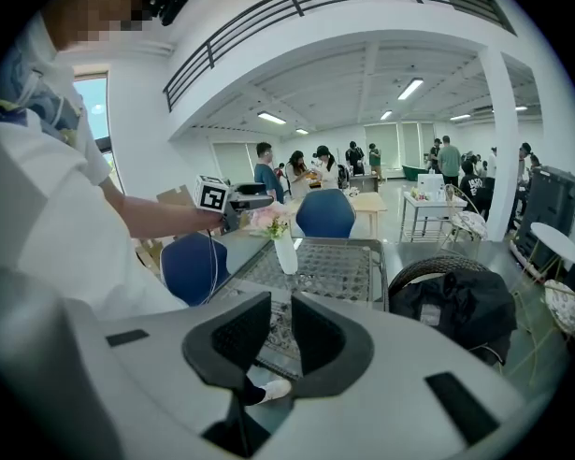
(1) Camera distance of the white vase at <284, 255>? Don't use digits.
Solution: Fifty-three centimetres.
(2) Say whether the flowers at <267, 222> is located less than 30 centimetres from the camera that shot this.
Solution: No.
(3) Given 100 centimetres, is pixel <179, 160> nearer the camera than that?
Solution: No.
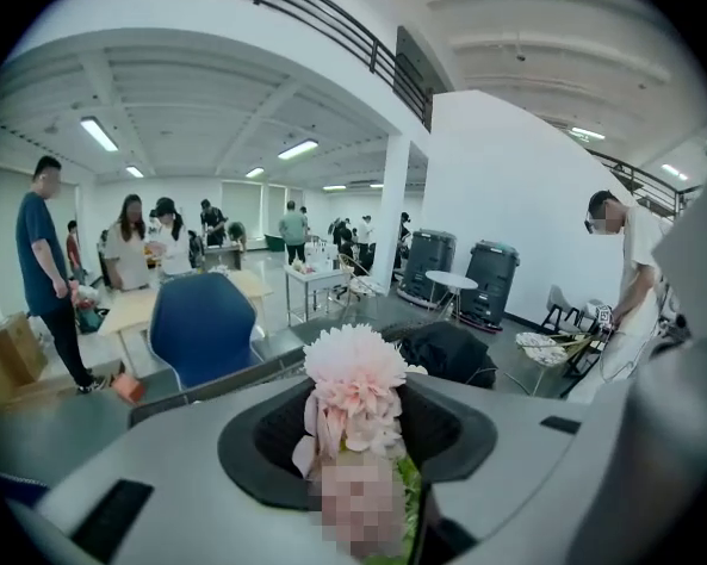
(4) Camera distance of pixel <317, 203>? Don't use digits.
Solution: Five hundred sixty-nine centimetres.
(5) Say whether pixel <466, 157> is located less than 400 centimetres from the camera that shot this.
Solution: Yes.
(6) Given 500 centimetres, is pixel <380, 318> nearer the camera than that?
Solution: Yes.
